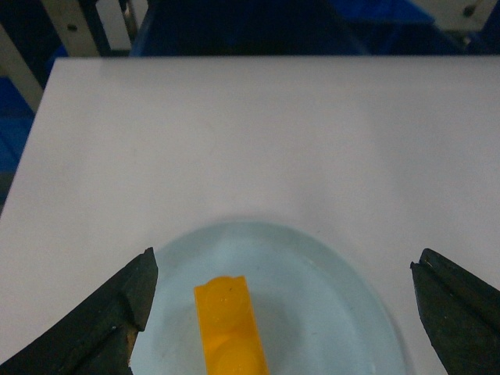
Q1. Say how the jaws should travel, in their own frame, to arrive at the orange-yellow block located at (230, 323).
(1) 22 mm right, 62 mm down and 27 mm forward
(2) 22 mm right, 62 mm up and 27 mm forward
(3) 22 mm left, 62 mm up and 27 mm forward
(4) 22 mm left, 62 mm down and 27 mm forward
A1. (4)

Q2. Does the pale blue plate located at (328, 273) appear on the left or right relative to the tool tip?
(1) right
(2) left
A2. (1)

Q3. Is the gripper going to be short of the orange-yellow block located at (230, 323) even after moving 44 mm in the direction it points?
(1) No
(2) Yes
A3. (1)

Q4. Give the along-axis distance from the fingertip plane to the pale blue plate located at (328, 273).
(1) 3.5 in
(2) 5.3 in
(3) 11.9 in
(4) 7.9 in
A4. (1)

